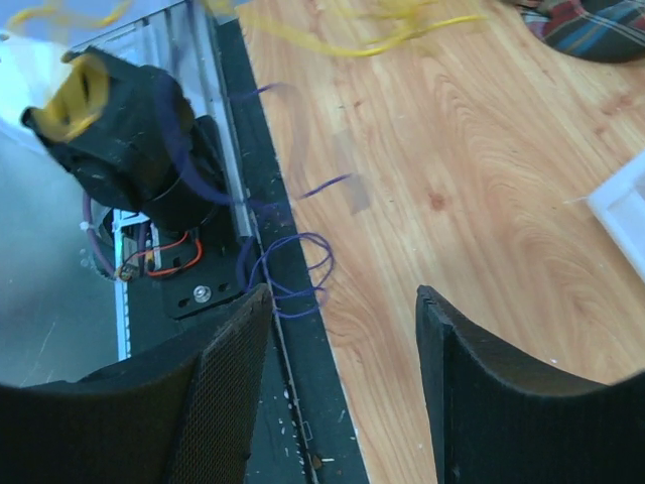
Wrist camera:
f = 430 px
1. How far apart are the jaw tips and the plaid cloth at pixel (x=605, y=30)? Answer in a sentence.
The Euclidean distance from the gripper fingertips to the plaid cloth at pixel (x=605, y=30) is 355 mm.
